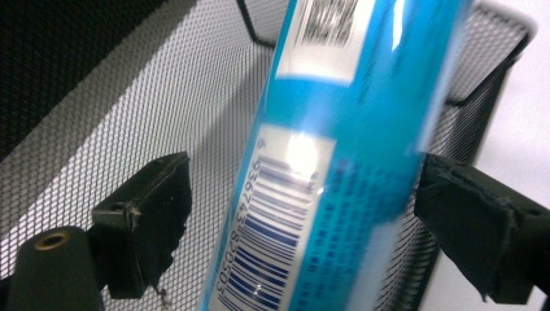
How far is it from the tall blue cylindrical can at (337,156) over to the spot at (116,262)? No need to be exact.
6 centimeters
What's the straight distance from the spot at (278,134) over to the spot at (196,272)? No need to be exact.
14 centimeters
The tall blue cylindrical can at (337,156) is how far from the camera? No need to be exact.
8 centimeters
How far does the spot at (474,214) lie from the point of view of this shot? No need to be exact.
7 centimeters
